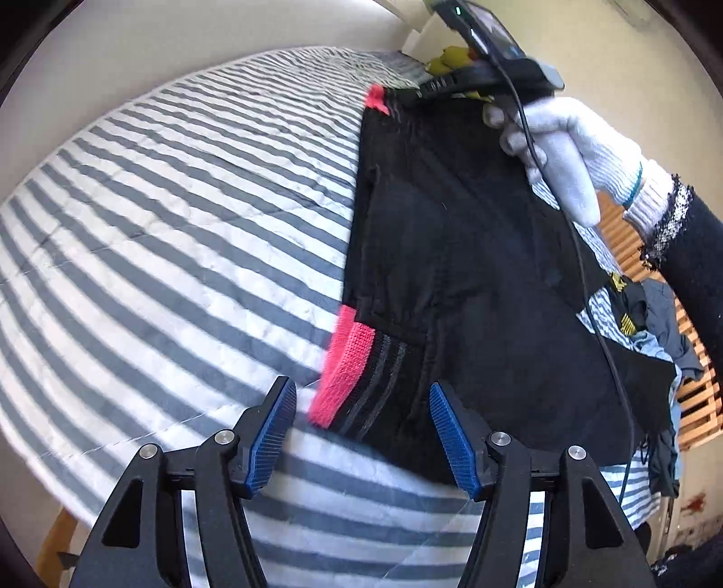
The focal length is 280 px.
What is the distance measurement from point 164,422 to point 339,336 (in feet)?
0.33

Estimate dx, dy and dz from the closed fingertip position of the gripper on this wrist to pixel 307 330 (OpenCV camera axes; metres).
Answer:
(-0.029, -0.022, 0.016)

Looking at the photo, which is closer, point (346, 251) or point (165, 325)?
point (165, 325)

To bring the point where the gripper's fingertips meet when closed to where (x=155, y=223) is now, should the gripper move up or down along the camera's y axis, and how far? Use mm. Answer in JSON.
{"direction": "up", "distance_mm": 87}

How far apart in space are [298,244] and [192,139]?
0.17 meters

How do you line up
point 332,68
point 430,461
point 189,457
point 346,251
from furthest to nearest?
point 332,68 > point 346,251 > point 430,461 > point 189,457

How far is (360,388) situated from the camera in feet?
0.44

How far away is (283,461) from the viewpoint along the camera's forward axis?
0.11 m

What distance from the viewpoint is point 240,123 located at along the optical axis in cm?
22.5

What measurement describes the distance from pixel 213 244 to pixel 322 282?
0.07 metres

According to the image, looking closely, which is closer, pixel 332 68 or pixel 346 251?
pixel 346 251

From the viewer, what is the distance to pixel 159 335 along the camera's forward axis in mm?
109

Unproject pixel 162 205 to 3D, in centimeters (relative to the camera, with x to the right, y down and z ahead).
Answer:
(-13.5, -6.8, 14.3)

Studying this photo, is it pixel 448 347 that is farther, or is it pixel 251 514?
pixel 448 347

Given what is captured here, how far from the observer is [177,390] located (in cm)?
10.3

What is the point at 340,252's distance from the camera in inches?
7.27

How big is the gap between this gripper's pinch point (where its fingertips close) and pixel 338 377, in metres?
0.01

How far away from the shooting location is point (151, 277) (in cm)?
12.0

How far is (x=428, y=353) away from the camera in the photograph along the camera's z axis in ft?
0.50

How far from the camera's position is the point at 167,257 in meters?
0.13

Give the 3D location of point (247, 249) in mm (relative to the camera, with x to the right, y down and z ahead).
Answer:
(-69, -34, 156)

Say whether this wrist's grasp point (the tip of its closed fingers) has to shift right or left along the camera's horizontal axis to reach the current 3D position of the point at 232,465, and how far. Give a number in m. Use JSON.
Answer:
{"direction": "left", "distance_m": 0.037}

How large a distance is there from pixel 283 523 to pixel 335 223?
19.1 cm

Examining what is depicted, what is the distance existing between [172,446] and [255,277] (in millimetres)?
101

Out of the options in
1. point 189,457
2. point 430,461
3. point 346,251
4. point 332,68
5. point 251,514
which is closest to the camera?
point 189,457

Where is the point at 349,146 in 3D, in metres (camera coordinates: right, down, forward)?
(-0.014, -0.178, 0.275)

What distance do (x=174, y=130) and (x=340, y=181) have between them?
0.18 meters
